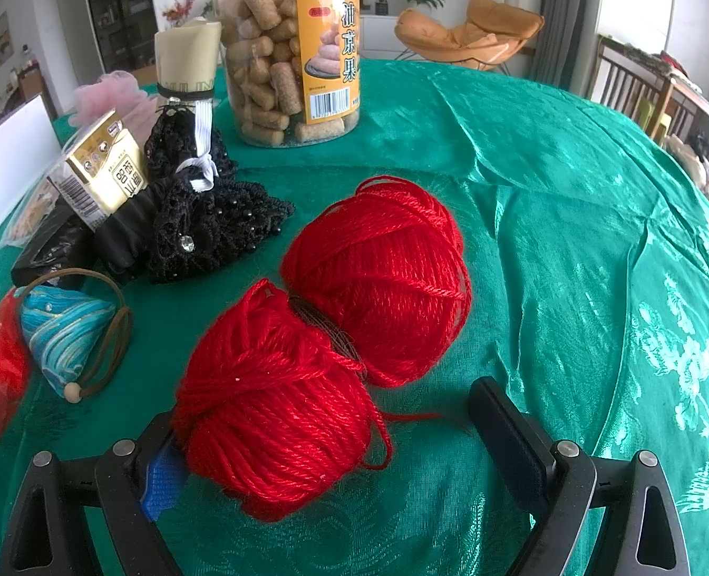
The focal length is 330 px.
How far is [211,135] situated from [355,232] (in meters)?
0.12

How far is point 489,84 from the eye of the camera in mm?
339

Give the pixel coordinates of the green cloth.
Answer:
[582,256]

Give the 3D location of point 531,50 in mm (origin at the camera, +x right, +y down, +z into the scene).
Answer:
(1289, -1697, 1621)

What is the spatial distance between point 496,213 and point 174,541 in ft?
0.70

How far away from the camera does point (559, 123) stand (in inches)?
11.00

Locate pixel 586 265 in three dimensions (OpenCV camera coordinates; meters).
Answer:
(0.130, -0.013, 0.149)

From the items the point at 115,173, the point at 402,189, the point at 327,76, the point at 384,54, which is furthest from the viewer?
the point at 384,54

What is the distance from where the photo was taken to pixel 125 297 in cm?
13.3

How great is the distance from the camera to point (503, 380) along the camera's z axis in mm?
112

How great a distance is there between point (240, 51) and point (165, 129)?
7.4cm

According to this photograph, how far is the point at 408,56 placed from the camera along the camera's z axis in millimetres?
1990

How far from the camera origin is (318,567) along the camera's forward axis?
0.07 meters

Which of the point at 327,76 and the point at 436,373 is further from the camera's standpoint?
the point at 327,76

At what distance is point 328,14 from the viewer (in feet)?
0.48

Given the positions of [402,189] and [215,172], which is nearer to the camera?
[402,189]

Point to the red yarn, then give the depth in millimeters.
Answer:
(323,345), 77 millimeters

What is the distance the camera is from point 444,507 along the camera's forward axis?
0.09 meters

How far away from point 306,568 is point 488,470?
0.222ft
